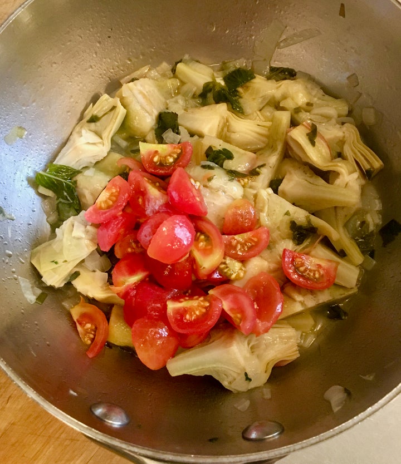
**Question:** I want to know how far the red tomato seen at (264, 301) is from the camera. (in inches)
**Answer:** 11.2 in.

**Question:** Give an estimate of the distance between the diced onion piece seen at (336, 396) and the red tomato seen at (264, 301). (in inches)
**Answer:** 2.0 in.

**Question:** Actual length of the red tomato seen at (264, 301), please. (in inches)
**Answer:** 1.1 in.

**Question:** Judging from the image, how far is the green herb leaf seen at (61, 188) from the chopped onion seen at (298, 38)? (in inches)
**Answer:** 6.2 in.

